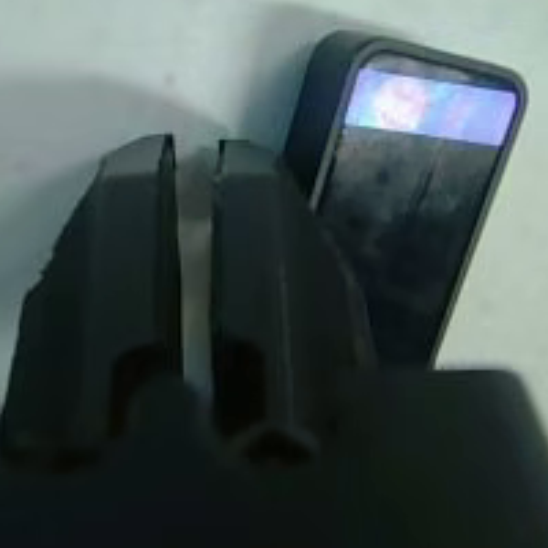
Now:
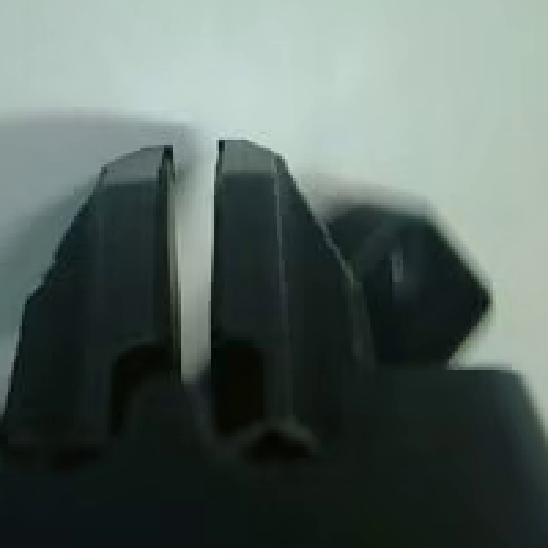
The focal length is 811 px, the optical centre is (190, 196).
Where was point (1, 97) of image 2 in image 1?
[352, 12]
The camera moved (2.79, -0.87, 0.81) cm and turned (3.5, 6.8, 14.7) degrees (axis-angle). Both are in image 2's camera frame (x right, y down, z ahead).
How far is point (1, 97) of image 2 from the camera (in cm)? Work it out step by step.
In image 1: (352, 12)
Lens distortion: small
Corrected for the turn = (352, 12) rotated by (-3.5, -6.8, -14.7) degrees = (209, 43)
Shift in x = 209 − 1 = 208 px
Pixels from centre = 209 − 190 = 19 px
Depth = (focal length × move right − pixels from centre × move ahead) ÷ shift = (811 × 2.79 − 19 × 0.81) ÷ 208 = (2262.69 − 15.39) ÷ 208 = 2247.3 ÷ 208 = 10.8 cm
